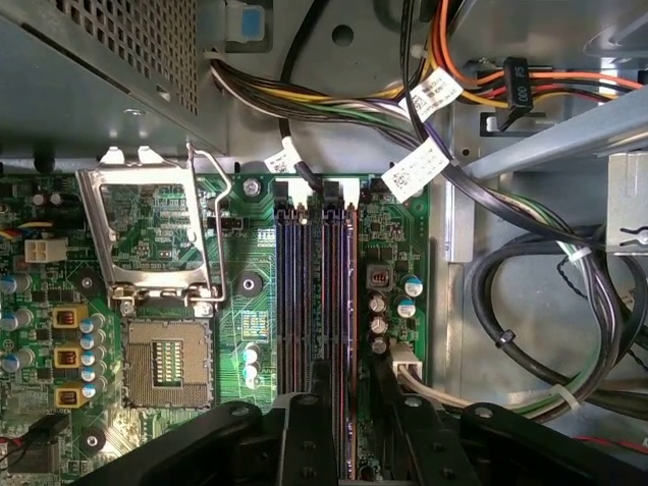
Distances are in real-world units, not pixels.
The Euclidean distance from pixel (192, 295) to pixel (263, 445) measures 0.096 m.
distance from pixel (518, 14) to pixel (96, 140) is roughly 0.154 m
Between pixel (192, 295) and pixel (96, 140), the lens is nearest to pixel (96, 140).
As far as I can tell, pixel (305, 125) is 0.187 m from the camera.
